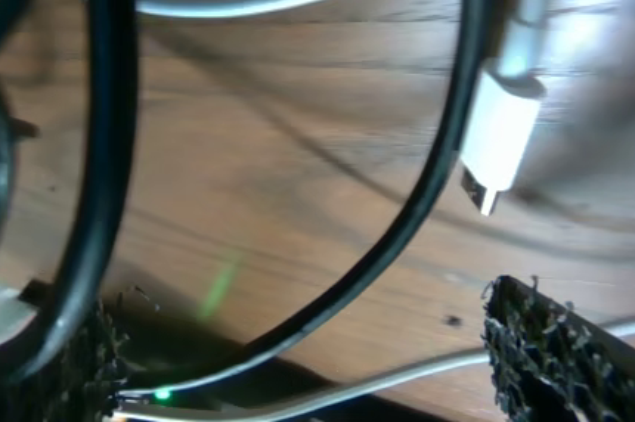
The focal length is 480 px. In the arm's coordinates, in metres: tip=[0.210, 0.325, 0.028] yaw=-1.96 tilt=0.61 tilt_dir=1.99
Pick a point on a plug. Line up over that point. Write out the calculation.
Plug: pixel (508, 96)
Where the gripper would land: (360, 180)
Offset right in the image ≈ 0.023 m
Offset up in the image ≈ 0.042 m
Image right, in the arm's axes = (cos(yaw), sin(yaw)) = (cos(-1.96), sin(-1.96)) = (-0.379, -0.925)
Image up, in the arm's axes = (-sin(yaw), cos(yaw)) = (0.925, -0.379)
Move = offset right · image right + offset up · image up = 0.023 · (-0.379, -0.925) + 0.042 · (0.925, -0.379) = (0.030, -0.037) m
Target = tip + move = (0.210, 0.325) + (0.030, -0.037) = (0.240, 0.288) m
Distance to move = √(0.030² + (-0.037)²) = 0.048 m
Lined up before moving (within 0.02 m)? 0.048 ≥ 0.02, so no
